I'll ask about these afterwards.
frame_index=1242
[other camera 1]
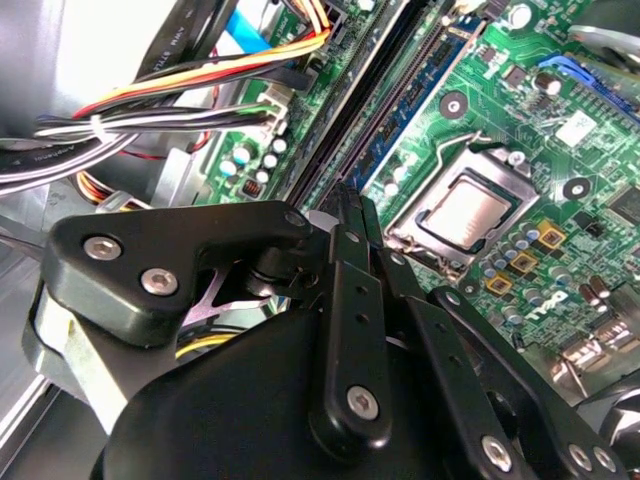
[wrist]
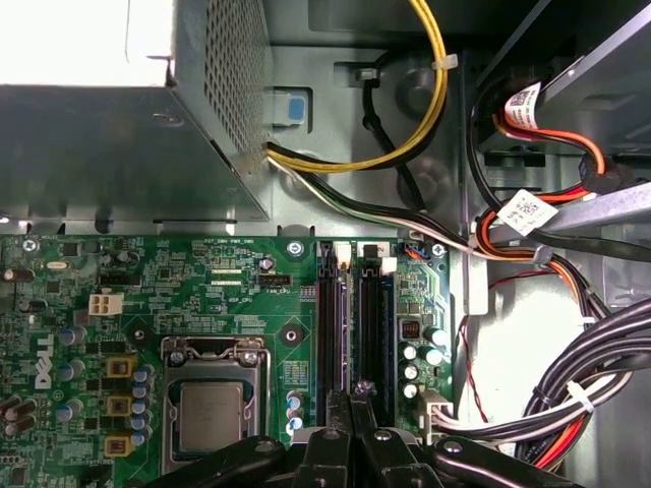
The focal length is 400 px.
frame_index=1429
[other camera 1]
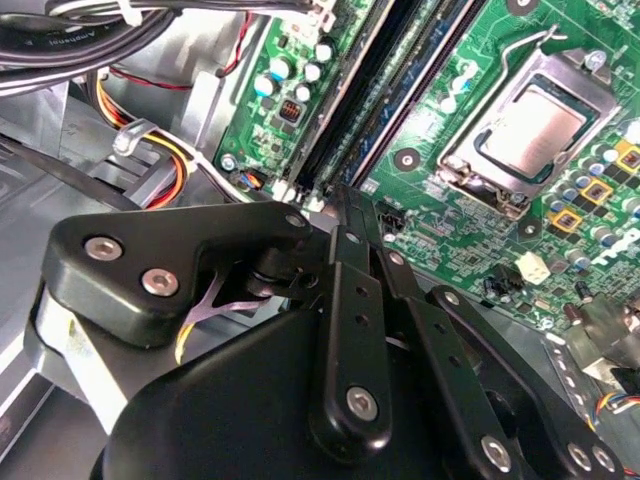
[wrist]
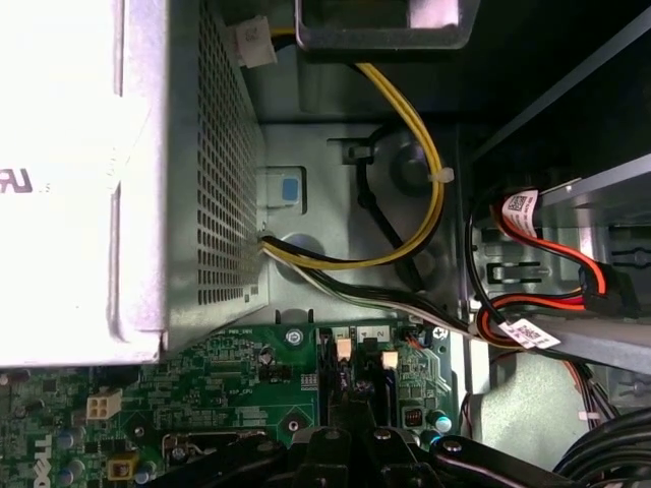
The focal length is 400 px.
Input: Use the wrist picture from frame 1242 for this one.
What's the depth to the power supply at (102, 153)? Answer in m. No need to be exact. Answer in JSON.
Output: {"result_m": 0.10}
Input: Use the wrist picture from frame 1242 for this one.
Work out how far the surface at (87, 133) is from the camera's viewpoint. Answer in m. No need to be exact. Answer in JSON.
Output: {"result_m": 0.09}
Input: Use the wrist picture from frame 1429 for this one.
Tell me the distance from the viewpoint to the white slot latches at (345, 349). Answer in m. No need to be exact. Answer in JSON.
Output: {"result_m": 0.20}
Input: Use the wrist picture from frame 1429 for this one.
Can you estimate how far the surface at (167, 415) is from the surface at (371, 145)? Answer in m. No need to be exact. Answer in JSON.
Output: {"result_m": 0.17}
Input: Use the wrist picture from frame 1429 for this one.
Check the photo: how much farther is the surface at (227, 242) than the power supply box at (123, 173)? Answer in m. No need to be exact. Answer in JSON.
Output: {"result_m": 0.05}
